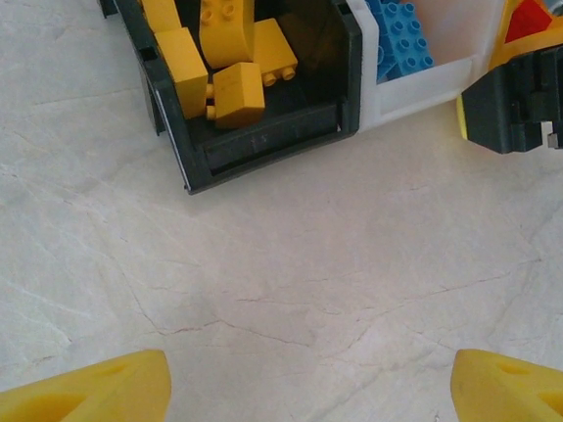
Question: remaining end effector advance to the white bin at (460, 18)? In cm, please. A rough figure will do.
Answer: 26 cm

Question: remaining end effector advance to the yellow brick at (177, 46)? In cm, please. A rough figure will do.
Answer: 17 cm

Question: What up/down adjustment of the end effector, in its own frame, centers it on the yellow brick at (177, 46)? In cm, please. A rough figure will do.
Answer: Up: 7 cm

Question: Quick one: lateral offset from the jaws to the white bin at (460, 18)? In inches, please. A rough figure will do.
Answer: Right: 4 in

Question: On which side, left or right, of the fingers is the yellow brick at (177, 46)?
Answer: Left

